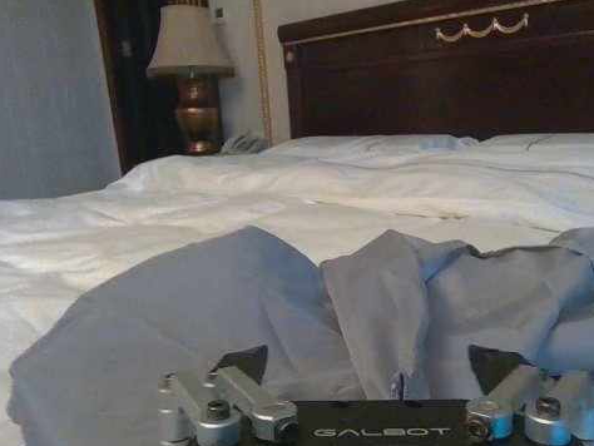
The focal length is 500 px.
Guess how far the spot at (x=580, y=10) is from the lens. 1.52 metres.
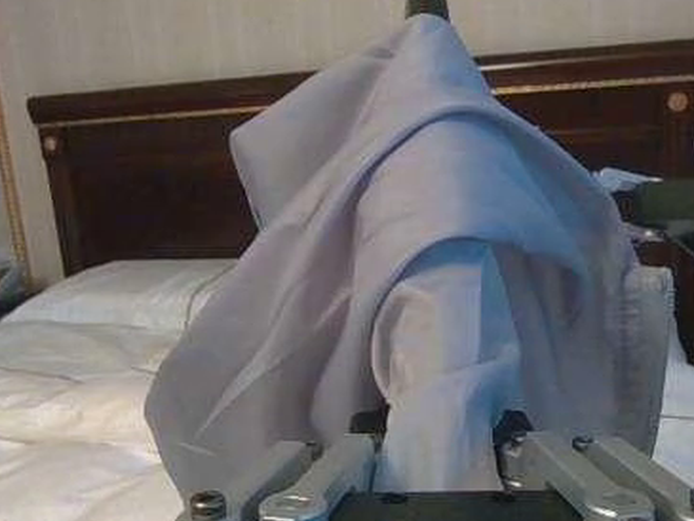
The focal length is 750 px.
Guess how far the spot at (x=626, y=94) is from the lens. 1.80 metres.
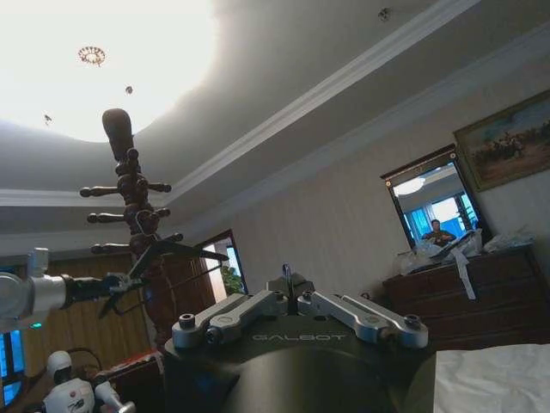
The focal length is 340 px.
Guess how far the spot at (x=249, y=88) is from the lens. 2.66 metres.
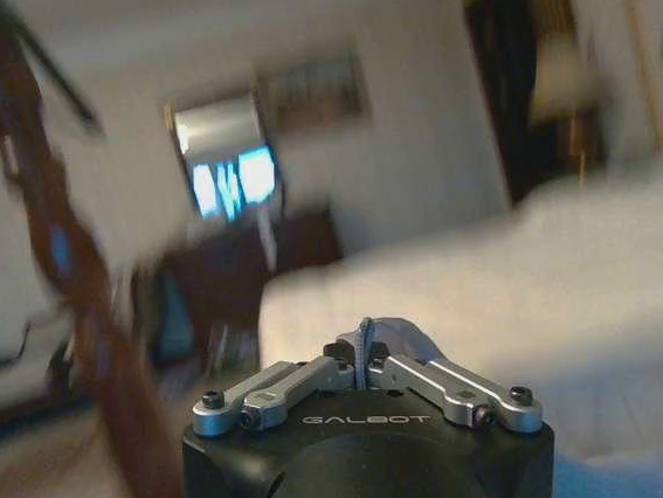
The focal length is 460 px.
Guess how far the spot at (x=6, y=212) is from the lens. 3.34 metres.
